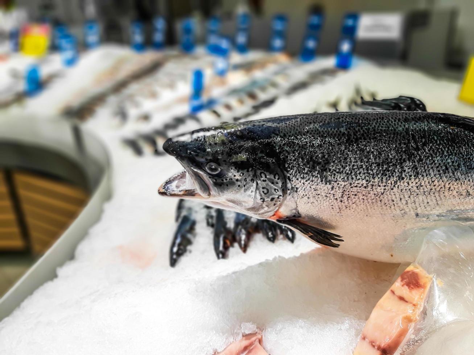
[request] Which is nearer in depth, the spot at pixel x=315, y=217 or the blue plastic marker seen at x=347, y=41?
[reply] the spot at pixel x=315, y=217
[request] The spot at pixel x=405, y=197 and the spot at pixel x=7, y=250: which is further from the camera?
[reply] the spot at pixel x=7, y=250
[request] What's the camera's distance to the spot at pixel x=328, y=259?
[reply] 55.0 centimetres
